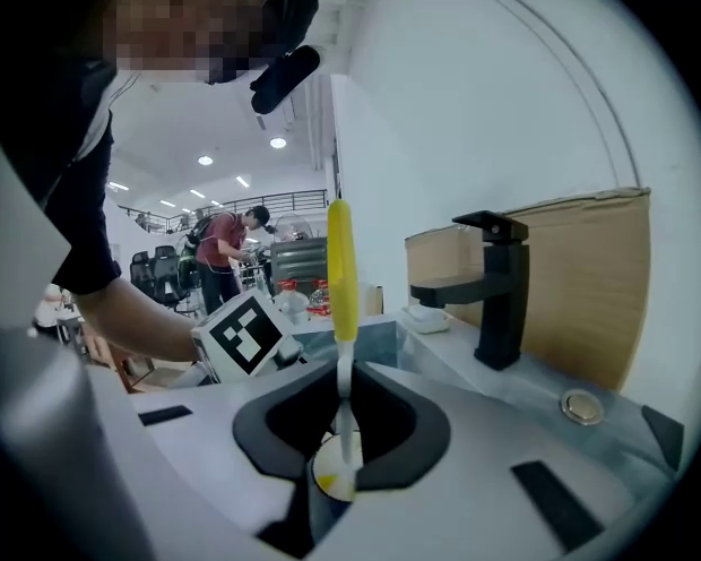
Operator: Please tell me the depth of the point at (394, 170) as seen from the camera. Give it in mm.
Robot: 663 millimetres.
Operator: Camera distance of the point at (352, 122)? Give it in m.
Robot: 1.239 metres.
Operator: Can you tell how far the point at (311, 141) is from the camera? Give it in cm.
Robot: 462.1 centimetres.
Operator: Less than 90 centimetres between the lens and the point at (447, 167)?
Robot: Yes.
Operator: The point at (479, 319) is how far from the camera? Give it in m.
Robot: 0.273 metres.
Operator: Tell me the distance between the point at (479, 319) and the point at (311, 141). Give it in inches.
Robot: 256.9 inches.
